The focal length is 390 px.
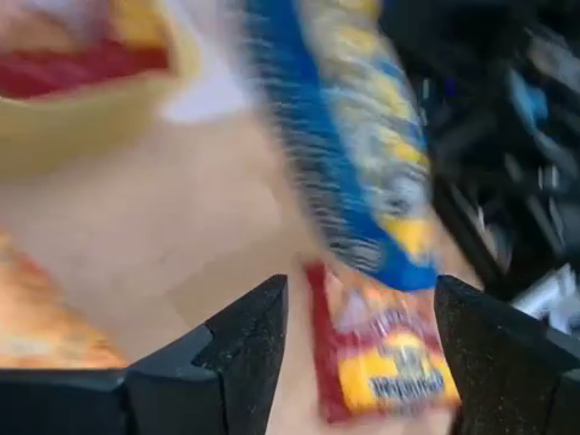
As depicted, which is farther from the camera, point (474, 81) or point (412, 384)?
point (412, 384)

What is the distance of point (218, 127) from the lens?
34.8cm

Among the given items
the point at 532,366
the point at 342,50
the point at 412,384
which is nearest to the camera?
the point at 532,366

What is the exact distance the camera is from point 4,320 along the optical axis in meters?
0.149

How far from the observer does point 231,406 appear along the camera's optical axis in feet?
0.207

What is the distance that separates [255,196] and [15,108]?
195 mm

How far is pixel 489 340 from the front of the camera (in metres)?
0.073

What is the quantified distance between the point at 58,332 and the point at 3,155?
0.108 meters

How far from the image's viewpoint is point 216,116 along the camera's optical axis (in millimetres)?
354

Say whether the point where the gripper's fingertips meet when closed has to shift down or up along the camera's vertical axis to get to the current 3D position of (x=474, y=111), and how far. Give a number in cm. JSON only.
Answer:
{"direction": "up", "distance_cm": 7.8}

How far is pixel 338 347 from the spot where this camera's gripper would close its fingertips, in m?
0.185

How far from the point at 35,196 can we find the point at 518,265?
599 mm

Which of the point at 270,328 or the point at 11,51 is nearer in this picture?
the point at 270,328

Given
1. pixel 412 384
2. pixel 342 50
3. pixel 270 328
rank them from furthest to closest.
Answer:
pixel 412 384, pixel 342 50, pixel 270 328

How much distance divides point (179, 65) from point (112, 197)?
0.293 feet

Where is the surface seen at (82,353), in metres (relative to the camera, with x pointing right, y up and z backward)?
(-0.085, -0.056, -0.167)

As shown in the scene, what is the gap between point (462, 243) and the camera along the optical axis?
1.927 ft

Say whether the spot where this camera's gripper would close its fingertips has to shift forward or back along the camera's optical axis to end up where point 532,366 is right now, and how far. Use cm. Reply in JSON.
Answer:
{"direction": "back", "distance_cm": 4.8}

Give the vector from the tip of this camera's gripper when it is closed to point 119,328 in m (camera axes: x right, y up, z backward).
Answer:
(-0.109, -0.038, -0.104)

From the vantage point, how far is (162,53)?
23.1cm

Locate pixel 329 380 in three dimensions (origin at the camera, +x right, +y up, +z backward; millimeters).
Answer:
(28, -114, -270)

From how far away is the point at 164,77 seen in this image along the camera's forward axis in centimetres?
23.0

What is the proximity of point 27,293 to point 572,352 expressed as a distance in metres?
0.183

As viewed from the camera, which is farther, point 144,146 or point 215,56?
point 215,56

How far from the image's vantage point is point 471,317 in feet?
0.264

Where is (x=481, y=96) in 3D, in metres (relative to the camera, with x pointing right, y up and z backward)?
(0.101, 0.064, -0.199)

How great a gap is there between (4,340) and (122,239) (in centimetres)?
9.8
